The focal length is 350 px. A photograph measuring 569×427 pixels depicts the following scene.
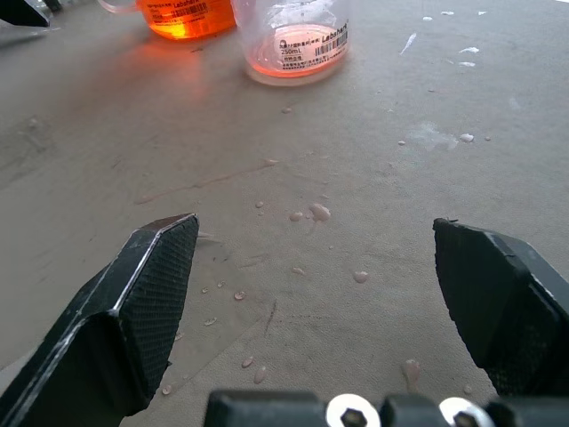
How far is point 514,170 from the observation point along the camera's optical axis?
5.61 inches

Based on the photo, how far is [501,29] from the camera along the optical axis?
0.701 feet

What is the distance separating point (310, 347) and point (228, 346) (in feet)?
0.088

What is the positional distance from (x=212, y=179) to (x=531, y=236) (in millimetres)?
130

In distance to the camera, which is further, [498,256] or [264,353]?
[264,353]

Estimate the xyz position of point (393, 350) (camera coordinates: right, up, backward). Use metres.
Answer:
(0.034, -0.041, -0.106)

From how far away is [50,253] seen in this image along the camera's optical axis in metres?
0.149

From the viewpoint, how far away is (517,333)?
65mm

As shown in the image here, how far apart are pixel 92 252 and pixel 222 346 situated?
73mm

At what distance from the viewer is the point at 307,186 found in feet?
0.507

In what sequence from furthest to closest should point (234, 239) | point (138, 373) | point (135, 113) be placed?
point (135, 113)
point (234, 239)
point (138, 373)

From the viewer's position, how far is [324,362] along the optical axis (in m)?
0.107

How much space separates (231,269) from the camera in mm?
133

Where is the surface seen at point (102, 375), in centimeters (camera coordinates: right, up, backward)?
(-3.1, -2.8, -6.1)

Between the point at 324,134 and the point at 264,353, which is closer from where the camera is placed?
the point at 264,353

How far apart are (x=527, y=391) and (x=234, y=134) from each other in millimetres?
159

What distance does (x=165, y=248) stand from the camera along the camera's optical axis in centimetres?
7.9

